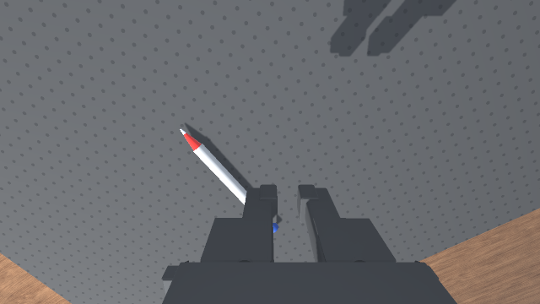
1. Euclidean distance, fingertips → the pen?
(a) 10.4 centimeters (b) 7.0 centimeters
(a) 10.4 centimeters
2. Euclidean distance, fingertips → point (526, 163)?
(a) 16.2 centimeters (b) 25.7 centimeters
(b) 25.7 centimeters
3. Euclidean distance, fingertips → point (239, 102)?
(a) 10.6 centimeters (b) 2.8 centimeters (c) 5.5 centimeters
(a) 10.6 centimeters
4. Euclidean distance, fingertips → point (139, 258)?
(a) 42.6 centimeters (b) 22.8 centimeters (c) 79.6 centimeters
(b) 22.8 centimeters
